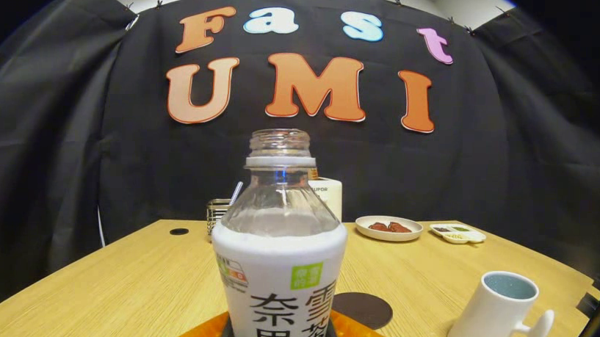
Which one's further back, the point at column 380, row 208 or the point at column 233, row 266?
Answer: The point at column 380, row 208
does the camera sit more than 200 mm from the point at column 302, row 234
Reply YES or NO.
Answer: NO
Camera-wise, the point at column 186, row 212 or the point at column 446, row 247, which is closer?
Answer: The point at column 446, row 247
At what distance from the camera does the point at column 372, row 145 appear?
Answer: Approx. 802 mm
